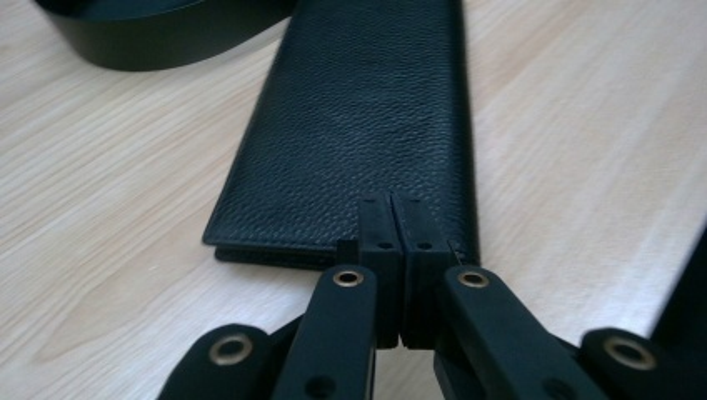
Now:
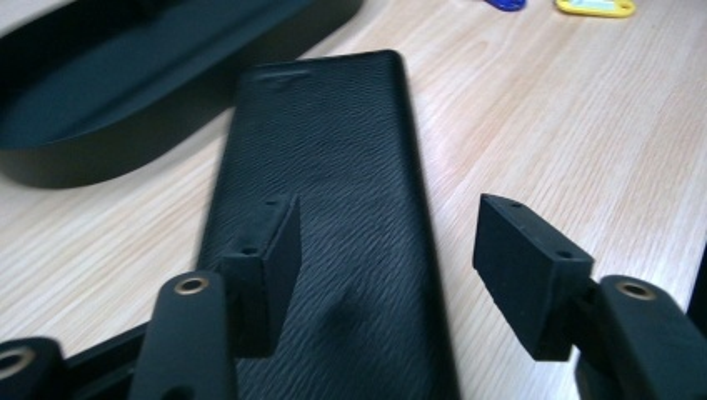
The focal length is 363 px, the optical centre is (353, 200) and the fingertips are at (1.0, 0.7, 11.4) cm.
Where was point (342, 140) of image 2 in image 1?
[395, 35]
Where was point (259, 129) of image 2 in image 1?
[319, 22]
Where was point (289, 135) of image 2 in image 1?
[346, 28]
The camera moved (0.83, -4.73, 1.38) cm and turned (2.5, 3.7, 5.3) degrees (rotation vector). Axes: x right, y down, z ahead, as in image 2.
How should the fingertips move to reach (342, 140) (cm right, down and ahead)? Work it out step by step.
Same point in image 1: (395, 35)
Lens distortion: small
With the camera's turn undone = (395, 35) rotated by (-2.5, -3.7, -5.3) degrees = (357, 52)
Disparity in y = 52 − 140 = -88 px
Pixels from centre = 52 − 200 = -148 px
Depth = (focal length × move down − pixels from centre × move ahead) ÷ disparity = (363 × (-4.73) − (-148) × 1.38) ÷ (-88) = (-1716.99 − (-204.24)) ÷ (-88) = -1512.75 ÷ (-88) = 17.2 cm
Right of the camera = (x − centre x) × depth ÷ focal length = (342 − 353) × 17.2 ÷ 363 = -0.5 cm
Down from the camera = (y − centre y) × depth ÷ focal length = (140 − 200) × 17.2 ÷ 363 = -2.8 cm
From the fingertips = (right, down, depth) − fingertips = (-0.5, -2.8, 17.2) − (1.0, 0.7, 11.4) = (-1.5, -3.5, 5.8) cm
Between the fingers? no
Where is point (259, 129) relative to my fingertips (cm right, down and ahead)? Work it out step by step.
Same point in image 1: (319, 22)
Lens distortion: small
With the camera's turn undone = (319, 22) rotated by (-2.5, -3.7, -5.3) degrees = (281, 45)
Disparity in y = 45 − 129 = -84 px
Pixels from centre = 45 − 200 = -155 px
Depth = (focal length × move down − pixels from centre × move ahead) ÷ disparity = (363 × (-4.73) − (-155) × 1.38) ÷ (-84) = (-1716.99 − (-213.9)) ÷ (-84) = -1503.09 ÷ (-84) = 17.9 cm
Right of the camera = (x − centre x) × depth ÷ focal length = (259 − 353) × 17.9 ÷ 363 = -4.6 cm
Down from the camera = (y − centre y) × depth ÷ focal length = (129 − 200) × 17.9 ÷ 363 = -3.5 cm
From the fingertips = (right, down, depth) − fingertips = (-4.6, -3.5, 17.9) − (1.0, 0.7, 11.4) = (-5.6, -4.2, 6.5) cm
Between the fingers? no
